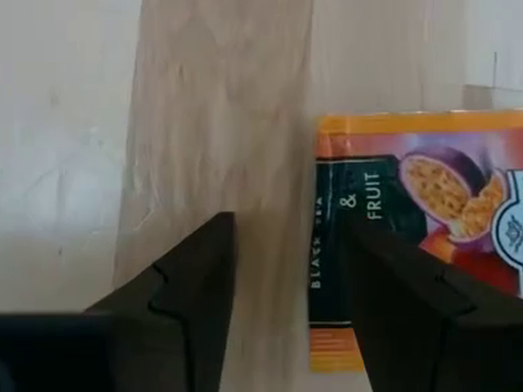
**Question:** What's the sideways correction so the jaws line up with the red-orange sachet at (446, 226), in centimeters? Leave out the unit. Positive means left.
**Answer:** -4.0

